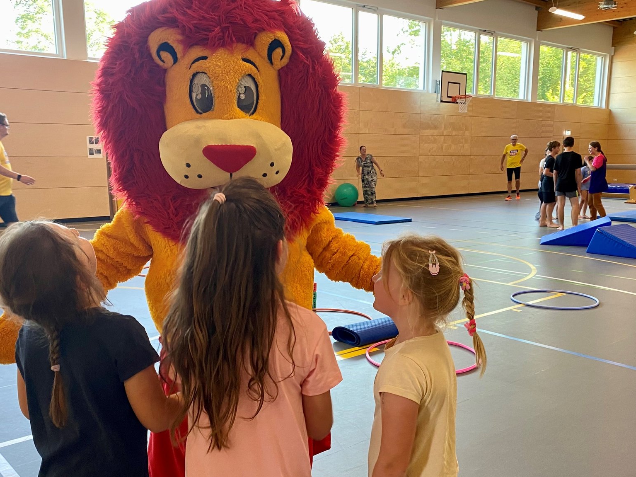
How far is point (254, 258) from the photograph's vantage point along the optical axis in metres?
1.27

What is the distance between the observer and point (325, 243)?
2.23 m

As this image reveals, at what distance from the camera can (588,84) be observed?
20.8 meters

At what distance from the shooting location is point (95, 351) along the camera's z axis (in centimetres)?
137

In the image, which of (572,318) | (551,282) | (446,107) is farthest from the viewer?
(446,107)

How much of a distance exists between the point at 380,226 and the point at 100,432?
9.07m

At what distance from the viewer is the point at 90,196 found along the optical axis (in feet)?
36.2

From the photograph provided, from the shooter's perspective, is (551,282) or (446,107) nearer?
(551,282)

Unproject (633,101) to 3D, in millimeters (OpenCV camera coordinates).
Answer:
(11518, -5009, 20740)

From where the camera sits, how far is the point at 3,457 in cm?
256

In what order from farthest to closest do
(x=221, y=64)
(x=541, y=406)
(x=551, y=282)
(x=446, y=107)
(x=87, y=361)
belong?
1. (x=446, y=107)
2. (x=551, y=282)
3. (x=541, y=406)
4. (x=221, y=64)
5. (x=87, y=361)

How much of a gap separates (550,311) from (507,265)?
2.04m

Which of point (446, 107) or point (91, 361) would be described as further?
point (446, 107)

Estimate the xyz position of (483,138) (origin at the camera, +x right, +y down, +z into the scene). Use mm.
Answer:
(5117, -3089, 17716)

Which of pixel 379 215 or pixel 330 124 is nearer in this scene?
pixel 330 124

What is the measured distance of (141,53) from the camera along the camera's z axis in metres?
1.94

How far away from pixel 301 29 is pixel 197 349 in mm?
1299

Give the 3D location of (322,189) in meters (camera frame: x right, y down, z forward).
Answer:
(0.02, -0.18, 2.16)

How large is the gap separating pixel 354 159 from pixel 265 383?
44.9ft

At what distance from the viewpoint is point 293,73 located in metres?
2.02

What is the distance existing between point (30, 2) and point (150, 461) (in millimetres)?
10460

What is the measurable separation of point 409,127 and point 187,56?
14322 mm

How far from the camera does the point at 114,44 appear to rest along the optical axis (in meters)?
1.97
